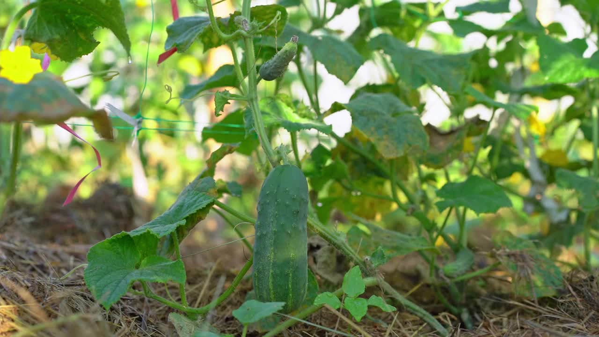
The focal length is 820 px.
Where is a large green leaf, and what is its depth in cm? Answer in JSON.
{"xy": [148, 246], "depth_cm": 73.0}
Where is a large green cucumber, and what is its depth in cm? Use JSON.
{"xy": [282, 238], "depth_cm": 70.4}
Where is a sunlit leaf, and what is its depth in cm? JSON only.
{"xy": [424, 65], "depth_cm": 94.2}
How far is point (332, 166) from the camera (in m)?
0.94
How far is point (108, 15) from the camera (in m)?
0.77
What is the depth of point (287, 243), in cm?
70.5
